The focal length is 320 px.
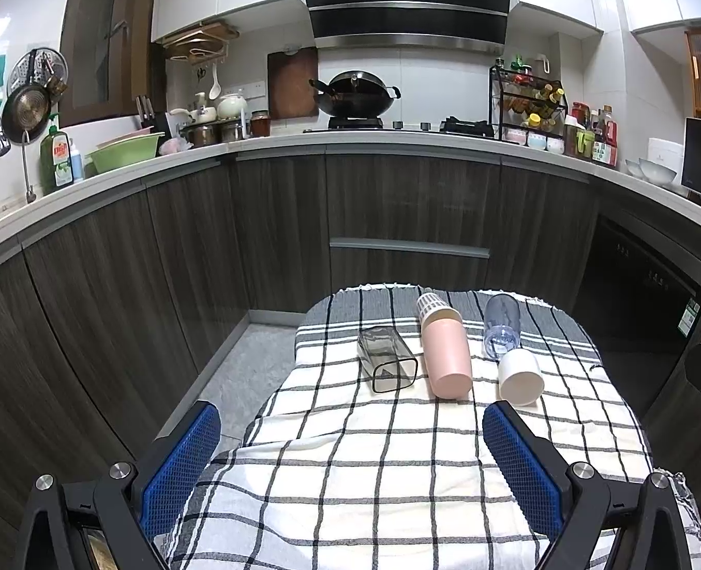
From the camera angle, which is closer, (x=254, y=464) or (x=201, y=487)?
(x=201, y=487)

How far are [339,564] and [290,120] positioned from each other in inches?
67.37

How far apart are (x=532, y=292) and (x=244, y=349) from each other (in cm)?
120.1

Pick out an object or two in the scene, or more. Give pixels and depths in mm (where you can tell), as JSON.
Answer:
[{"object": "floor", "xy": [247, 366], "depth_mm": 1189}, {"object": "smoky clear square cup", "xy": [387, 359]}, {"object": "checked cloth", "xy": [381, 480], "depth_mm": 308}, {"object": "white cap", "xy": [521, 379], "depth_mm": 378}]

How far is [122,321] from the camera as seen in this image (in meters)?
0.645

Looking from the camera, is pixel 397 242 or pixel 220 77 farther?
pixel 220 77

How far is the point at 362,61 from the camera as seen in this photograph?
1302 mm

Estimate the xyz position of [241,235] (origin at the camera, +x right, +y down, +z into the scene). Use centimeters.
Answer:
(-43.8, -20.6, 122.4)

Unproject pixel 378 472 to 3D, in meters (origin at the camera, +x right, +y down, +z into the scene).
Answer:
(0.033, 0.212, 0.317)

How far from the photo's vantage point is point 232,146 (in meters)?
1.035

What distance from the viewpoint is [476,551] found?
0.709 ft

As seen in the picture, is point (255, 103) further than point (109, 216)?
Yes

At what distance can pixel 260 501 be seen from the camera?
0.918ft

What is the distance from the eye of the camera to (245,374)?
1151 mm

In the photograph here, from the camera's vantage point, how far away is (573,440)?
0.321 meters

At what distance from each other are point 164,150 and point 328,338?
3.923 ft

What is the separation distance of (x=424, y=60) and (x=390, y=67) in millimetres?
175

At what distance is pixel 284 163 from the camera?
1062mm
